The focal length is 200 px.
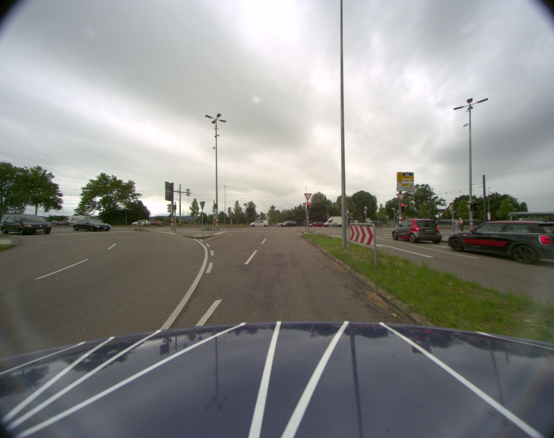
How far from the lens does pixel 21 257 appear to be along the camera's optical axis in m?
9.83

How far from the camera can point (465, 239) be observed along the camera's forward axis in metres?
8.55

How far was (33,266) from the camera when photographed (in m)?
7.90

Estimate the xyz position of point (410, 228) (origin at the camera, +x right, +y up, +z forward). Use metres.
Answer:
(8.42, -0.62, 12.48)

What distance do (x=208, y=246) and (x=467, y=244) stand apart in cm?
1312

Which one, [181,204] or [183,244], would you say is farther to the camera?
[181,204]

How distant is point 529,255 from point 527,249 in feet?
0.62

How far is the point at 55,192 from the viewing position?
58.6 meters

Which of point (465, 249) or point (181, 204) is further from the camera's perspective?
point (181, 204)

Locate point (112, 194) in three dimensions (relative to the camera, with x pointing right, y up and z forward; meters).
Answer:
(-49.87, 7.21, 61.32)

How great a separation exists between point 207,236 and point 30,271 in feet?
36.3

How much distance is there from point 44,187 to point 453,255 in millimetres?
86842

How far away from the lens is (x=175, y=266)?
7474 millimetres

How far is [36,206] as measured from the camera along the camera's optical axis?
58.7 m

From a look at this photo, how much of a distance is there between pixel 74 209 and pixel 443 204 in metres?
117

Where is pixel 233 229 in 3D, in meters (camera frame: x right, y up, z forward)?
(-6.20, -1.56, 28.85)

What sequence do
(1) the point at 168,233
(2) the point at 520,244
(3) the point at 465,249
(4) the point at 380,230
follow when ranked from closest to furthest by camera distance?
(2) the point at 520,244
(3) the point at 465,249
(1) the point at 168,233
(4) the point at 380,230

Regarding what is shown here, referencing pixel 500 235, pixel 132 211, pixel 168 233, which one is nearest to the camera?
pixel 500 235

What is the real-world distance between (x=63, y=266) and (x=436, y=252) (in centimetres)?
1575

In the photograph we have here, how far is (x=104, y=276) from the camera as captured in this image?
6341 millimetres

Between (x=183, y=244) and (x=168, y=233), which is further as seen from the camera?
(x=168, y=233)

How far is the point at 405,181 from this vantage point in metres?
19.4

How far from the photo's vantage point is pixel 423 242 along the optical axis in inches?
521
